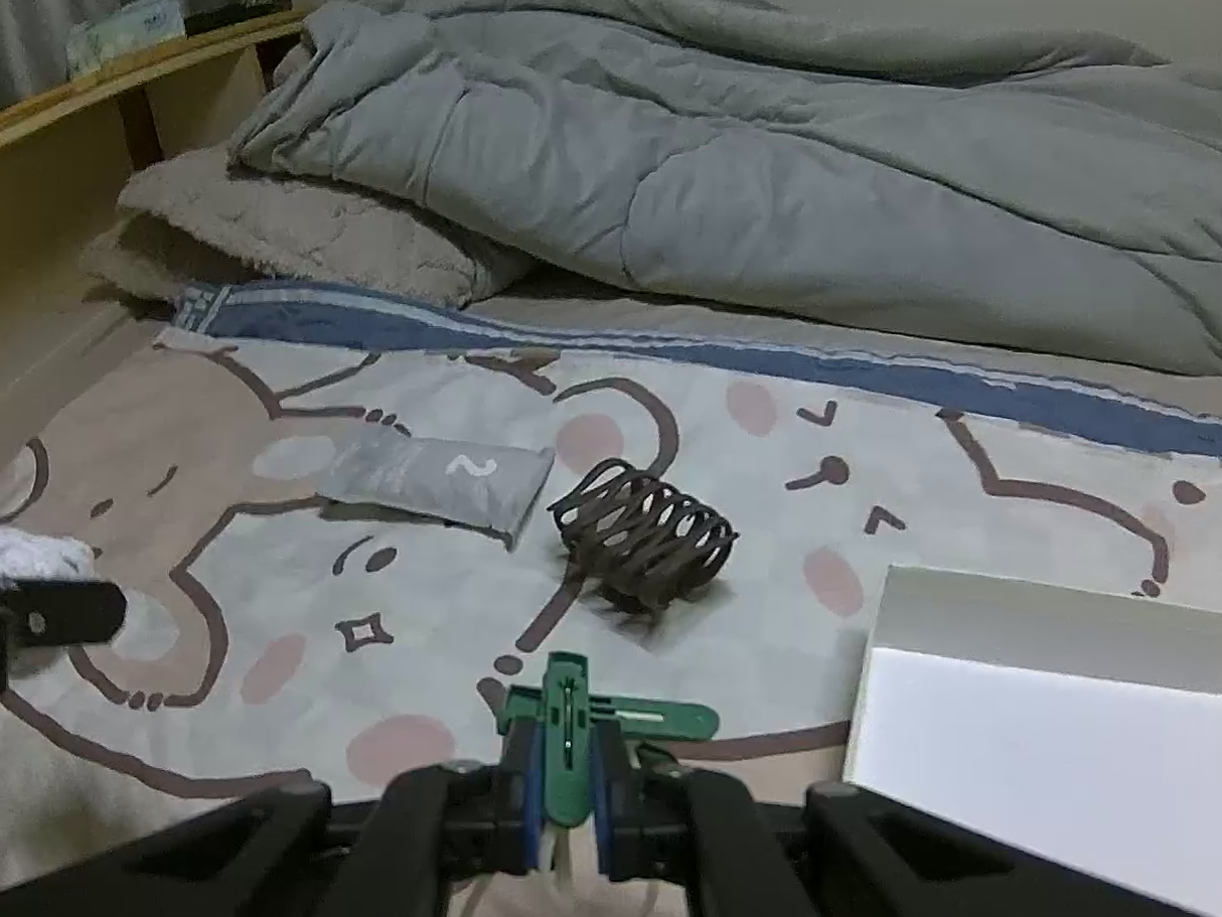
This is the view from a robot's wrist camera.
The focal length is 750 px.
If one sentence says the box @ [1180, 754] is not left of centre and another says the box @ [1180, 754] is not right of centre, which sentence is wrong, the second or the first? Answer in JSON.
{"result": "the second"}
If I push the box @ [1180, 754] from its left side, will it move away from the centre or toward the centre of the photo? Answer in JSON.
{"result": "away from the centre"}
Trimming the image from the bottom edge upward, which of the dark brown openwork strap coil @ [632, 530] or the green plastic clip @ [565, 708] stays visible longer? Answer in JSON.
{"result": "the dark brown openwork strap coil"}
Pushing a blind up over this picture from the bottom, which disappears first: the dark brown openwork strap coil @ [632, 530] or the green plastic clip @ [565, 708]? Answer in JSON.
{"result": "the green plastic clip"}
